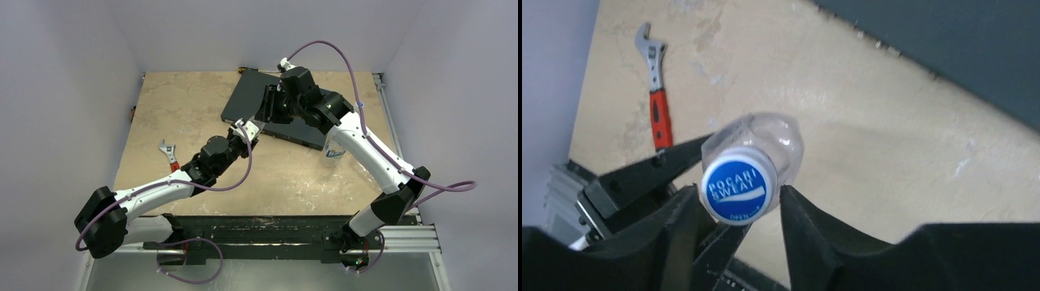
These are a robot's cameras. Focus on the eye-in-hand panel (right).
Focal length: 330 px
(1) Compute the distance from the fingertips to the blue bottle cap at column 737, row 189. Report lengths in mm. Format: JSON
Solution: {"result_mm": 17}
